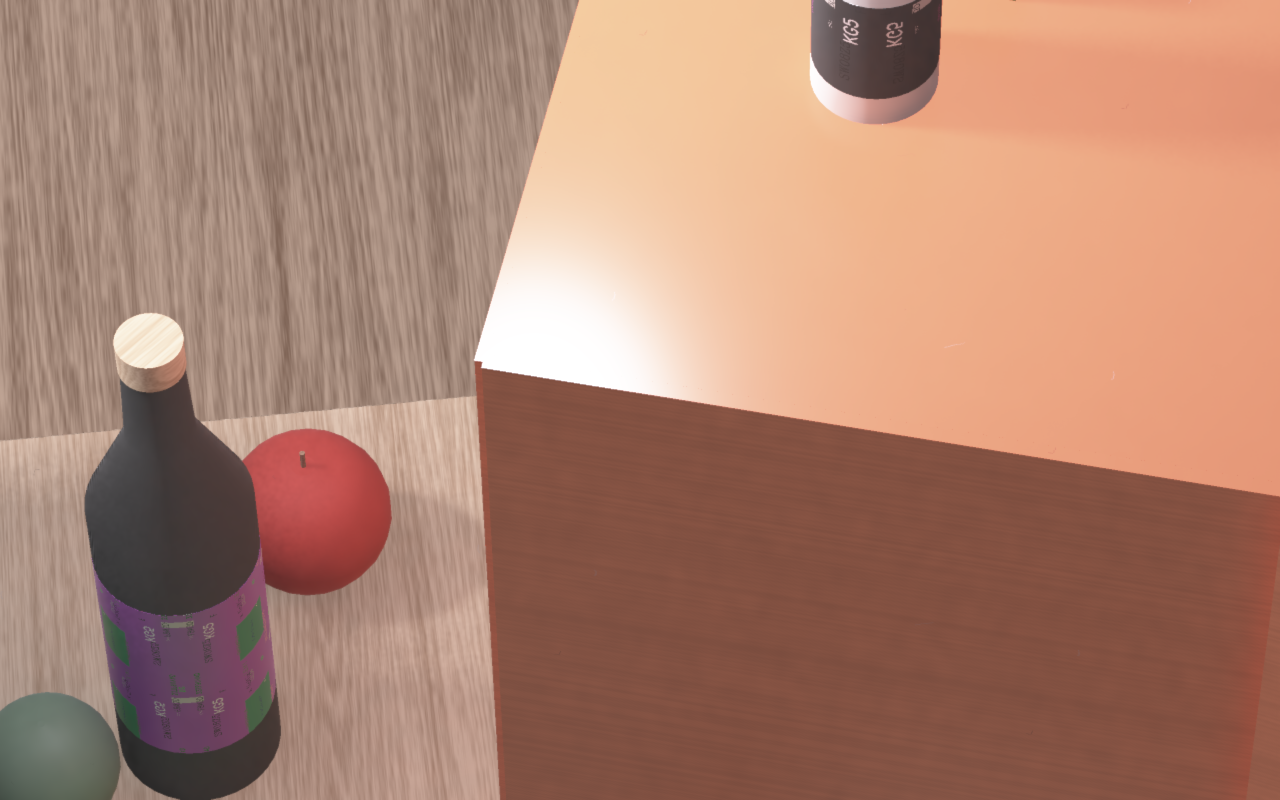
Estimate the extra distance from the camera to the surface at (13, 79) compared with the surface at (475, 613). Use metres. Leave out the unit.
1.3
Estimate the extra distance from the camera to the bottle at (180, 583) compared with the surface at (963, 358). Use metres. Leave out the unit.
0.4
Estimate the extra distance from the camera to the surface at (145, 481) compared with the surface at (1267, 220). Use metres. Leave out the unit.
0.3
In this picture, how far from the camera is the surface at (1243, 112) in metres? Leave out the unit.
2.2
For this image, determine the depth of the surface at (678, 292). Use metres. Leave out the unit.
2.1
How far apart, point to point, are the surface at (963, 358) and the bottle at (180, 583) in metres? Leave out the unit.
0.5
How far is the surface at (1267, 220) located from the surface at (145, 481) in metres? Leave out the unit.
0.6
